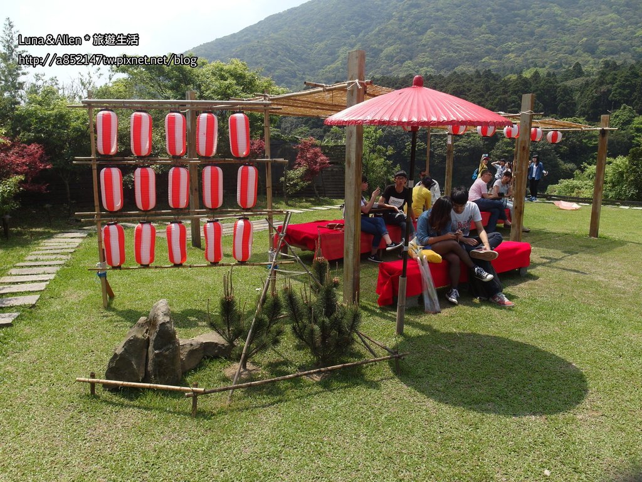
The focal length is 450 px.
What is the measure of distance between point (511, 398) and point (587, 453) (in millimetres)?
677

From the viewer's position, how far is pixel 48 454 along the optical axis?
2.87 metres

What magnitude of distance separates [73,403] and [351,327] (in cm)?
225

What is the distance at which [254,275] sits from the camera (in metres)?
6.77

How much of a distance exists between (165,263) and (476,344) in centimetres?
523

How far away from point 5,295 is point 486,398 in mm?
5773

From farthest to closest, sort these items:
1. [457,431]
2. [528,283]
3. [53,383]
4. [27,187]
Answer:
[27,187], [528,283], [53,383], [457,431]

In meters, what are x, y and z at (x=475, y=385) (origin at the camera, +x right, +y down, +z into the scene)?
(1.28, 1.19, 3.72)

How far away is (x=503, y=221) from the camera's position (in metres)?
11.2

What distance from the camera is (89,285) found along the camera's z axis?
6258 millimetres

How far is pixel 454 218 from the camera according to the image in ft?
19.3

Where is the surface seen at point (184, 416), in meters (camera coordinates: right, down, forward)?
(-0.99, 1.27, 3.26)

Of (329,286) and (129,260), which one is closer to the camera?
(329,286)

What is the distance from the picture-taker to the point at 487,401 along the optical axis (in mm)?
3479

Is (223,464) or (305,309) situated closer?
(223,464)

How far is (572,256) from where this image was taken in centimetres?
826

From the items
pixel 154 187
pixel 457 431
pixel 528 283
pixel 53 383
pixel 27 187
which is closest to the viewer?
pixel 457 431

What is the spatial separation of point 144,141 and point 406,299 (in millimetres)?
3567

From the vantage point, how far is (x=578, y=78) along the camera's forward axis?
4238cm

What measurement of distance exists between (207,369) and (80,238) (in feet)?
23.0

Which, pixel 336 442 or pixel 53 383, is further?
pixel 53 383

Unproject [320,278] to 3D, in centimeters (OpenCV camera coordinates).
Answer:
(-1, 36, 440)

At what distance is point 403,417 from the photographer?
327 cm
